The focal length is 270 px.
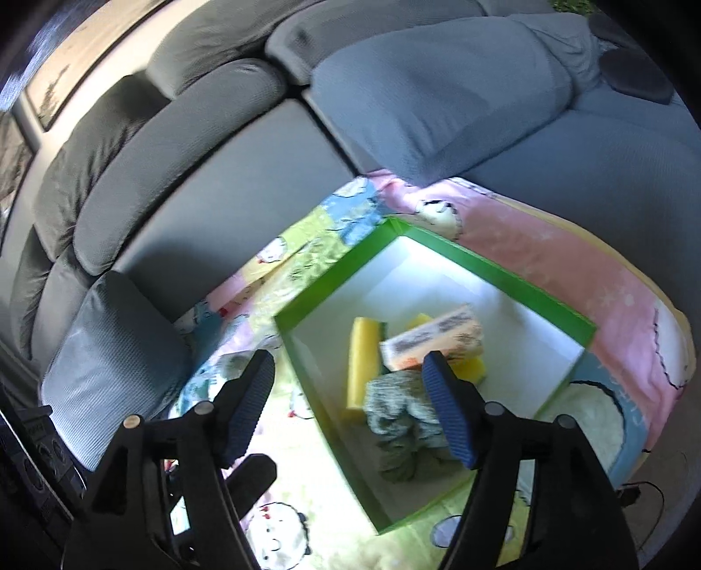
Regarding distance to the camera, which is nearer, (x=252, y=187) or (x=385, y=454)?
(x=385, y=454)

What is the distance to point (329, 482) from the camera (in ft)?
0.694

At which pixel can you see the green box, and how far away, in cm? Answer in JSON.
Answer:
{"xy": [491, 268], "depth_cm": 20.4}

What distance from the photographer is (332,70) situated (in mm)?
385

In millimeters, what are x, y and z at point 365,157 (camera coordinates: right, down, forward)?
(34, -299, 576)

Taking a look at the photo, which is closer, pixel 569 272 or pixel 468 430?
pixel 468 430

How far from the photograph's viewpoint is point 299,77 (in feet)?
1.510

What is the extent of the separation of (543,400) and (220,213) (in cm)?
64.8

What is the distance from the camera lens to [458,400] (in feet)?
0.266

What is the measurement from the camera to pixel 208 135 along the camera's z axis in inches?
17.85

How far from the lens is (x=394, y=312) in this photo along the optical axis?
1.032 feet

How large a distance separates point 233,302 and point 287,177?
12.50 inches

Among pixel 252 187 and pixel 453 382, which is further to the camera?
pixel 252 187

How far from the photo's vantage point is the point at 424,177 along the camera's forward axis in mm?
436

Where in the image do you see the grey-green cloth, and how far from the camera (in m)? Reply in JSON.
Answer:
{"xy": [397, 416], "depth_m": 0.172}

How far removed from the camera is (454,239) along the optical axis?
14.40 inches

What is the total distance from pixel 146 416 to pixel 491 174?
0.865m

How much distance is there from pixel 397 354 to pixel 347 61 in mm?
498

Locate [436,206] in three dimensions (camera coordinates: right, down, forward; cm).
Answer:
(14.6, -13.6, 43.2)
